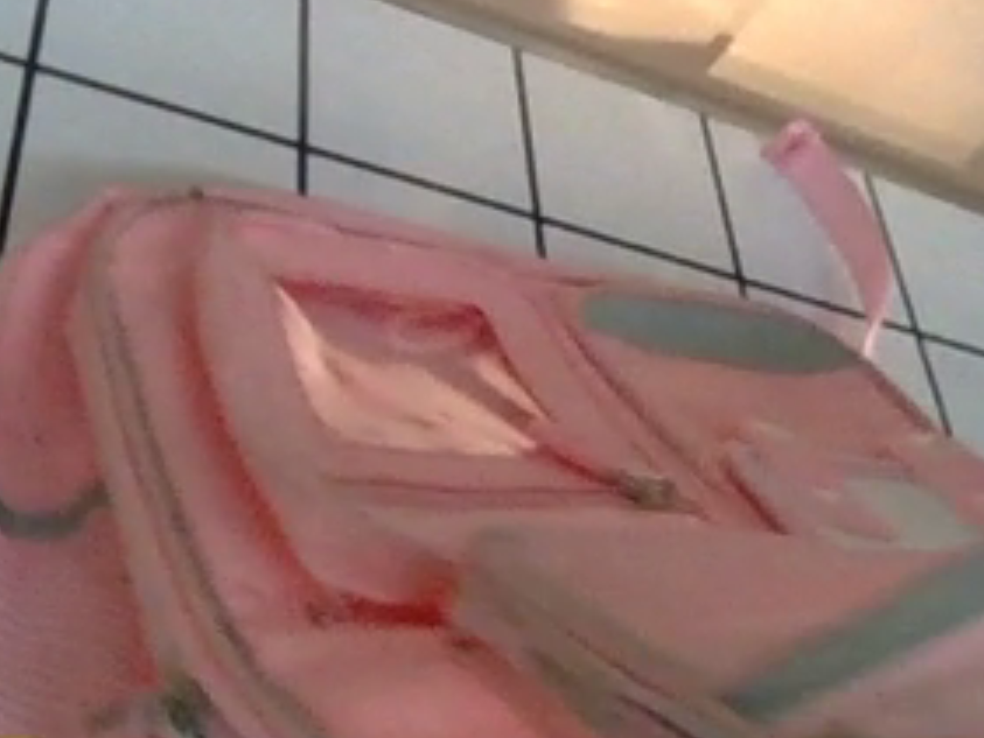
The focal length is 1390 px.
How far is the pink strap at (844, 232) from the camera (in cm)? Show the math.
Actual size ≈ 10.1 cm
Endpoints: (789, 124), (884, 311)
Size in pixels = √((884 - 789)² + (311 - 124)²) = 210 px
Distance from the camera = focal length × actual size / size in pixels = 1390 × 10.1 / 210 = 66.9 cm
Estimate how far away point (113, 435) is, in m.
0.336
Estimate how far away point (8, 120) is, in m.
0.453
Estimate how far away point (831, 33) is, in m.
0.663
